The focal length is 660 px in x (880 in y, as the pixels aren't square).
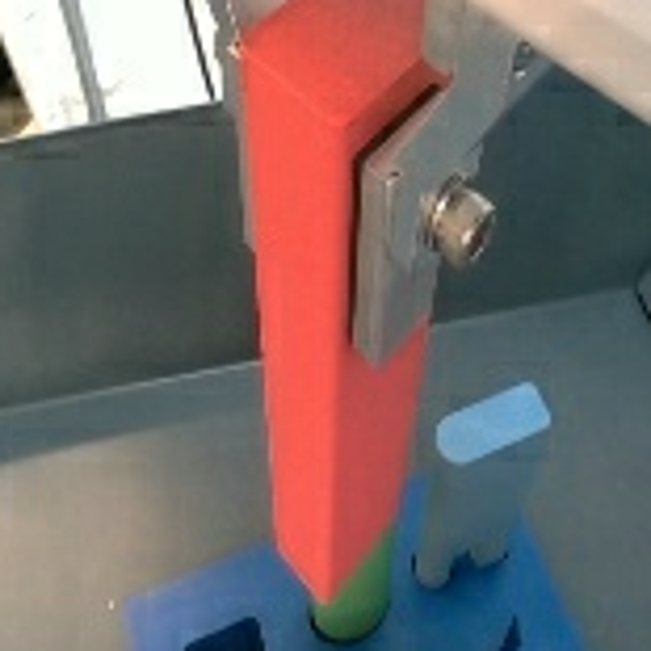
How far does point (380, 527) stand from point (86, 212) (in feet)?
0.948

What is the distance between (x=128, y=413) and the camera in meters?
0.480

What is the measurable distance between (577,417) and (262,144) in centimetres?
40.2

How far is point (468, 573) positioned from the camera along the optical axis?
36.5 centimetres

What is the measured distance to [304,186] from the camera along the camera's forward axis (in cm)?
12.8

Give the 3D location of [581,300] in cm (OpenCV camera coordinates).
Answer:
(20.4, -1.4, 53.0)

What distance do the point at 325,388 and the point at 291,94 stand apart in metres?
0.056

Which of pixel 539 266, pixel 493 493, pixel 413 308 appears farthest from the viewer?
pixel 539 266

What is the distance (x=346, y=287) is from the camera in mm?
139

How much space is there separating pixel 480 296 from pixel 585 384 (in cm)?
9.2

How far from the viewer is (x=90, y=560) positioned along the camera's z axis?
422 mm

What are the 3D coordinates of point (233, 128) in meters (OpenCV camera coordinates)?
(-0.058, -0.092, 0.418)

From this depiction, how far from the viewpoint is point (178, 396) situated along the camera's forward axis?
48.7 cm

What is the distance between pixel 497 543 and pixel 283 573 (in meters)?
0.120

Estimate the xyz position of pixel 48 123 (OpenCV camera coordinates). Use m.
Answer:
(-0.189, -0.103, 0.448)

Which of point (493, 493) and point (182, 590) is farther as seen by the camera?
point (182, 590)

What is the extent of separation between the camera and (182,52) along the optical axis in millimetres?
479

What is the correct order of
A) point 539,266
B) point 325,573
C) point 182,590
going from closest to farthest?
point 325,573
point 182,590
point 539,266

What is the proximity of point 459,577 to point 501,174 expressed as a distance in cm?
21.9

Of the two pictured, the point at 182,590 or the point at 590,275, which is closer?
the point at 182,590

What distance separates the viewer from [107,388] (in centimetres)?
49.1

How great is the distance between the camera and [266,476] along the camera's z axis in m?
0.453

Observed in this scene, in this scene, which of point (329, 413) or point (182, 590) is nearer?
point (329, 413)
